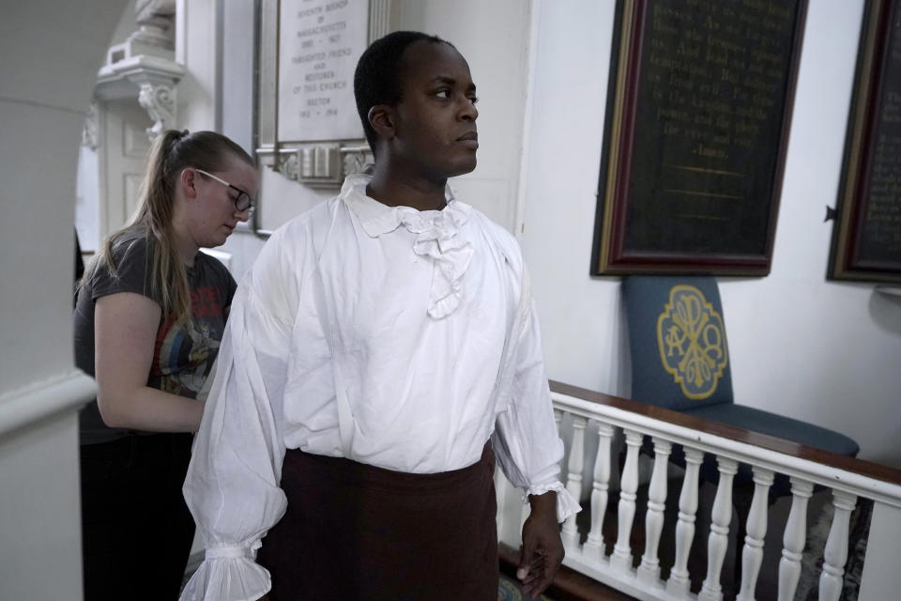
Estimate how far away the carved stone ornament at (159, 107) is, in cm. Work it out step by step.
Edges: (154, 84), (154, 139)
Real size ≈ 27.9 cm
Size in pixels = 139 - 84 = 55 px
Focal length ≈ 660 px
Depth = focal length * real size / size in pixels = 660 * 27.9 / 55 = 334.8 cm
